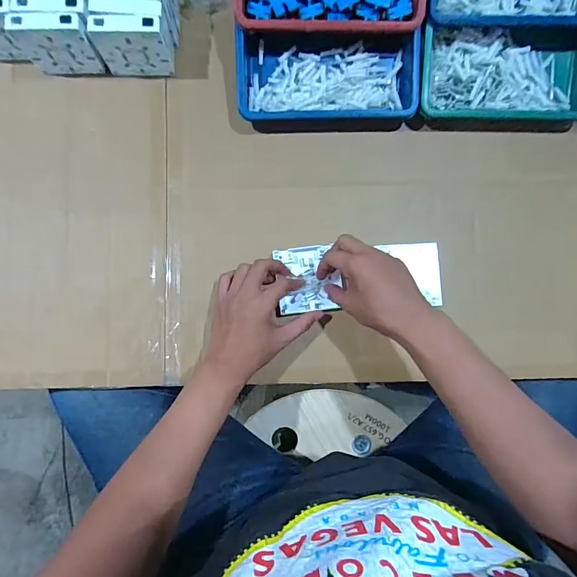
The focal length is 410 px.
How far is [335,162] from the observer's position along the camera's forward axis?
604 mm

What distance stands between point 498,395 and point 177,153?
0.480 metres

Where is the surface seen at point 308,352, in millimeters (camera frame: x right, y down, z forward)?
(25, 84, 531)

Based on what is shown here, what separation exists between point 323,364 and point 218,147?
33.2 centimetres

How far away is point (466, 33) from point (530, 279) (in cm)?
33.7

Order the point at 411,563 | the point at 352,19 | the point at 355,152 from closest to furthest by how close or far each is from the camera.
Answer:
1. the point at 411,563
2. the point at 352,19
3. the point at 355,152

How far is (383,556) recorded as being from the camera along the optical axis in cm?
27.0

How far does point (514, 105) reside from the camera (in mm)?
554

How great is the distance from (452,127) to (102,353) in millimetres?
566

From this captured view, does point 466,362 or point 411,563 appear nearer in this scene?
point 411,563

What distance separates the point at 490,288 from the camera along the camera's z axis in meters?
0.570

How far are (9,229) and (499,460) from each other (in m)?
0.643

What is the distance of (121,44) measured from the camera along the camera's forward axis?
504 mm

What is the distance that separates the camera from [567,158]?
581mm

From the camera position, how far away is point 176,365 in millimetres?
528

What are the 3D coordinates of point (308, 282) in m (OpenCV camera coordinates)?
(0.026, -0.008, 0.531)

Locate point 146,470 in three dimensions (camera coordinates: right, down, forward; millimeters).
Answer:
(-141, 179, 393)

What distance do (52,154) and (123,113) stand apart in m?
0.111

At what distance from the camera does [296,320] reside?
1.636 ft

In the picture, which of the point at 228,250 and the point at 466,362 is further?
the point at 228,250

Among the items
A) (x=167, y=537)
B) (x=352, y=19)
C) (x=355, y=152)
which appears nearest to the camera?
(x=167, y=537)

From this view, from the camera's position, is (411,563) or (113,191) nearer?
(411,563)

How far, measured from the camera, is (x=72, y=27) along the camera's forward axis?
18.78 inches
